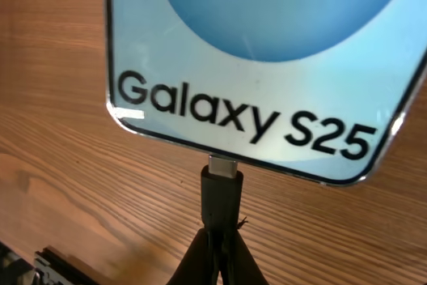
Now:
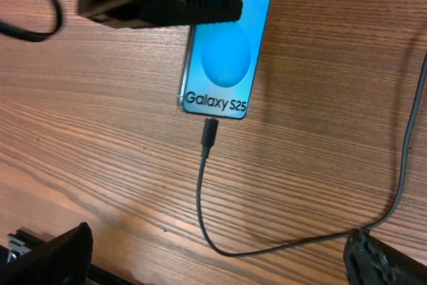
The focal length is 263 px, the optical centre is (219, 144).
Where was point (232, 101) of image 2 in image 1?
moved
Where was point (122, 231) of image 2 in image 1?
[149, 264]
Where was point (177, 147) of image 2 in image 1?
hidden
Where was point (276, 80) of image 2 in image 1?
hidden
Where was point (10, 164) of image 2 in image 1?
[48, 183]
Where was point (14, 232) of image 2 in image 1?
[41, 250]
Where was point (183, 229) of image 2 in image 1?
hidden
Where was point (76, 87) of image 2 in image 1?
hidden
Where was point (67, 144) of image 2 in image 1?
[105, 169]
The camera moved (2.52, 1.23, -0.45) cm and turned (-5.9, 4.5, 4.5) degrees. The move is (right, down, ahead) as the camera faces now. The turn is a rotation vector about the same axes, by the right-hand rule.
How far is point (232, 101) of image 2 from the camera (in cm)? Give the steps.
Match in image 1: it moved, so can't triangulate
Estimated depth ≈ 21.5 cm
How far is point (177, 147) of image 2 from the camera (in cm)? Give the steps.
Match in image 1: hidden, so can't triangulate
Estimated depth ≈ 30.8 cm
